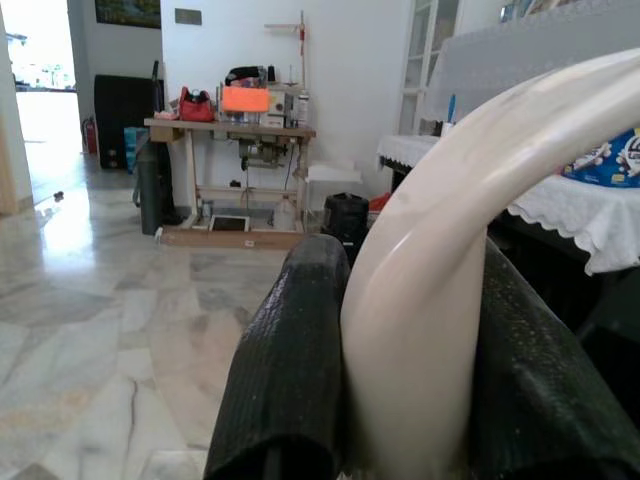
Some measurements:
more distant of the surface at (606, 107) / the surface at (142, 438):
The surface at (142, 438)
estimated depth of the surface at (19, 412):
1.076 m
additional distance the surface at (197, 450) beyond the surface at (604, 254):
0.196 m
closest between the surface at (614, 230) and the surface at (60, 451):
The surface at (614, 230)
measured distance the surface at (197, 450) to the surface at (606, 107):
1.139 m
